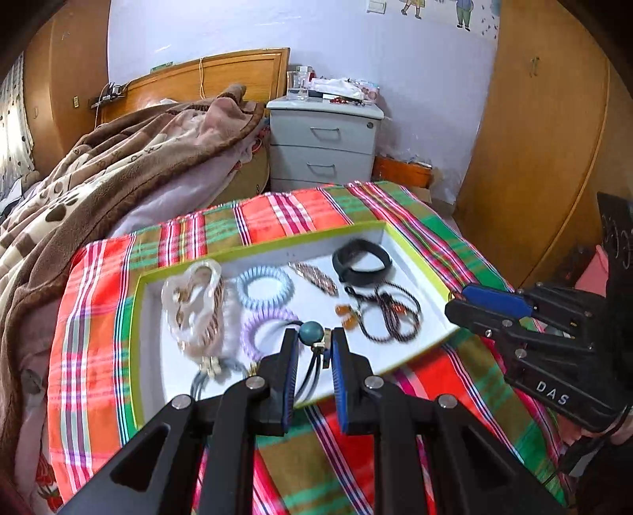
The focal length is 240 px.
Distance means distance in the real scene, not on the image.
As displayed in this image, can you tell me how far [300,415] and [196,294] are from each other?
13.5 centimetres

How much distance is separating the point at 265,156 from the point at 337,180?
29.2 cm

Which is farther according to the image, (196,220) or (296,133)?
(296,133)

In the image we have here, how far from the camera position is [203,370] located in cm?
16.1

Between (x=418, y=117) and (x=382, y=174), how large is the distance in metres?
0.429

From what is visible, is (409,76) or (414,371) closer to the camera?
(414,371)

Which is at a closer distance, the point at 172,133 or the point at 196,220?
the point at 196,220

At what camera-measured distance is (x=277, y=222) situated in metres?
0.298

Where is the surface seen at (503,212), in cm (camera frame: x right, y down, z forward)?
(82.5, -25.7, 79.0)

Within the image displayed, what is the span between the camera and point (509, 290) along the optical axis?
0.837ft

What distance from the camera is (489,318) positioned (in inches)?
4.66

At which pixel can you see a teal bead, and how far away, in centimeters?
(311, 334), 11.7 centimeters

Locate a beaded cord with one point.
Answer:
(390,312)

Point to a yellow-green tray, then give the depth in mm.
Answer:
[136, 349], 155 mm

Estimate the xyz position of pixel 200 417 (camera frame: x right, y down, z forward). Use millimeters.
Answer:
(-36, 47, 62)

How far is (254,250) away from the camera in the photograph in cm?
23.7

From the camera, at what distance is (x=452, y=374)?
0.183 meters

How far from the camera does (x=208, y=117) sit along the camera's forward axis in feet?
2.124

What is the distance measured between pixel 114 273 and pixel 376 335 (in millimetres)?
306

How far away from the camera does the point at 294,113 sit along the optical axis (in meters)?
0.710
